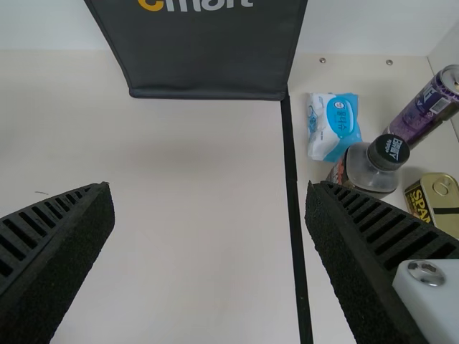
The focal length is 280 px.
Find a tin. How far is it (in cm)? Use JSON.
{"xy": [437, 201], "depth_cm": 41.8}
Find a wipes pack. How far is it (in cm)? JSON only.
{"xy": [333, 125], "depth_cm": 45.8}
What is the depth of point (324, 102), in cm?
48.3
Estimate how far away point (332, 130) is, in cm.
45.6
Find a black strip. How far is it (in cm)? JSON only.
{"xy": [293, 180], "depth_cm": 47.5}
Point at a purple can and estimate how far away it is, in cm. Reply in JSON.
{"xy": [430, 104], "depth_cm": 40.0}
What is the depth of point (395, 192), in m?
0.470
